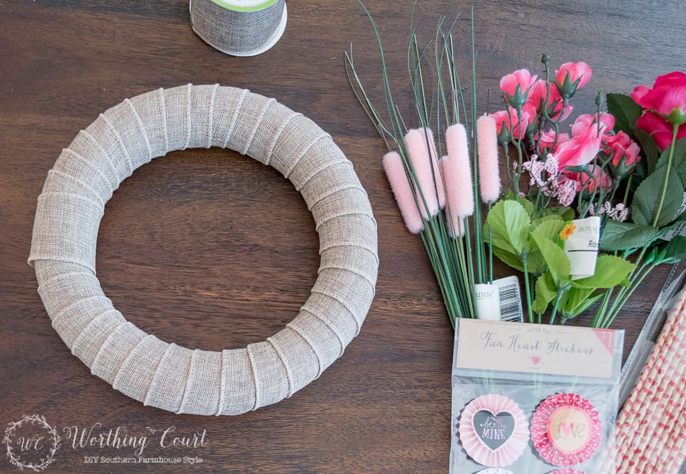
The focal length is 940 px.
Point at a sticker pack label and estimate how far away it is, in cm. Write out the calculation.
Pixel: (535, 348)
Opposite edges: (458, 344), (612, 353)
Apparent span = √((612 - 458)² + (353 - 344)²) = 154 px
True span ≈ 13.0 cm
Depth = focal length · true span / apparent span = 940 · 13.0 / 154 = 79.4 cm
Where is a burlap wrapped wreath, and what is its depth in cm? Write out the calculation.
Pixel: (174, 361)
Opposite edges: (40, 199), (370, 302)
Apparent span = √((370 - 40)² + (302 - 199)²) = 346 px
True span ≈ 28.2 cm
Depth = focal length · true span / apparent span = 940 · 28.2 / 346 = 76.6 cm
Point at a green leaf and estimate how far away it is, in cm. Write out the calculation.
Pixel: (606, 273)
Opposite edges: (572, 286), (631, 262)
Apparent span = √((631 - 572)² + (286 - 262)²) = 64 px
True span ≈ 5.2 cm
Depth = focal length · true span / apparent span = 940 · 5.2 / 64 = 76.4 cm
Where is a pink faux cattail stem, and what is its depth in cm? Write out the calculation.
Pixel: (458, 178)
Opposite edges: (456, 124), (459, 234)
Apparent span = √((459 - 456)² + (234 - 124)²) = 110 px
True span ≈ 9.4 cm
Depth = focal length · true span / apparent span = 940 · 9.4 / 110 = 80.3 cm
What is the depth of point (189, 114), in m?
0.782
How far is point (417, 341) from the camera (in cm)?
80.8
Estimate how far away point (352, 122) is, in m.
0.846
